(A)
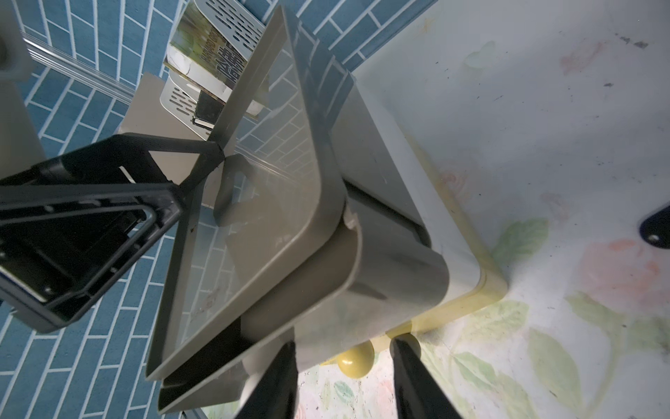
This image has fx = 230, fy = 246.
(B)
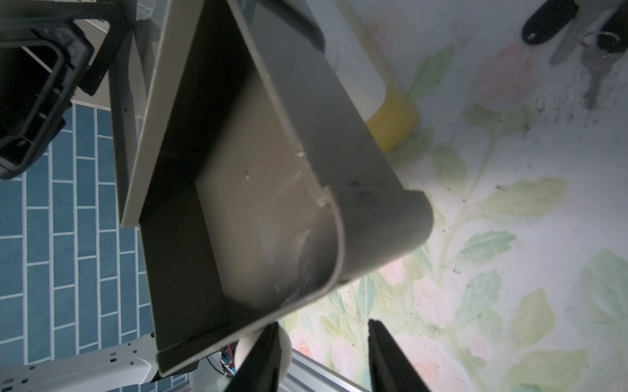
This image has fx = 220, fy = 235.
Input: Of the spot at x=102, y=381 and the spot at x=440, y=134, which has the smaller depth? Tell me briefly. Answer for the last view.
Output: The spot at x=440, y=134, it seems.
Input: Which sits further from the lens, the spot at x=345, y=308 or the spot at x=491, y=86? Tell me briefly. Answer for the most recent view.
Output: The spot at x=345, y=308 sits farther back.
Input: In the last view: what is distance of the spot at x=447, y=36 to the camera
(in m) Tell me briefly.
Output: Estimated at 0.218 m.
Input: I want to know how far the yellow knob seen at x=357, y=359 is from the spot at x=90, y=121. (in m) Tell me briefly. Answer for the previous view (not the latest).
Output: Roughly 0.899 m.
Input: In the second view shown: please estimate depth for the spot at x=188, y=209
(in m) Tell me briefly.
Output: I'd say 0.218 m.
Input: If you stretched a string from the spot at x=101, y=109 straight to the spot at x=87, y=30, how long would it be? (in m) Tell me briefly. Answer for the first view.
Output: Just about 0.198 m.
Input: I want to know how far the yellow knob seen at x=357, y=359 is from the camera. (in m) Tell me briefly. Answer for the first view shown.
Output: Roughly 0.174 m.
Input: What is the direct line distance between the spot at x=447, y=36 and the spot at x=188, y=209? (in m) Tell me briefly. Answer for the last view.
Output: 0.295 m
